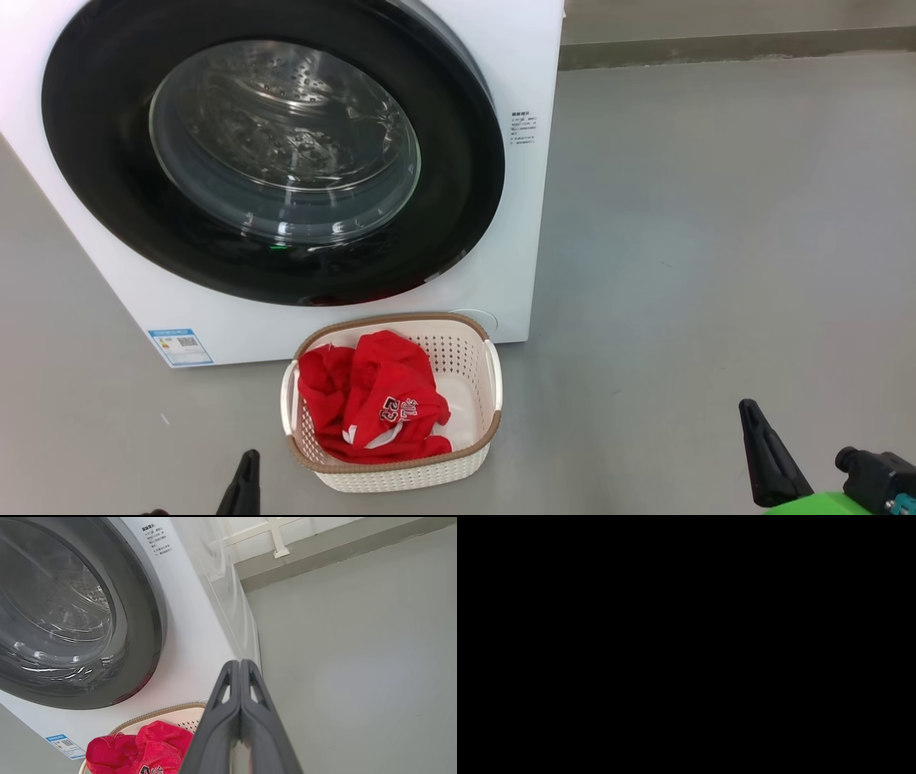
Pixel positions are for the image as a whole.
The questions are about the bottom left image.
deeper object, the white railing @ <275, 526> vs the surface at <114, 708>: white railing @ <275, 526>
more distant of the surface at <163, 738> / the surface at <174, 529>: surface at <163, 738>
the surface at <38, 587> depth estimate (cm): 50
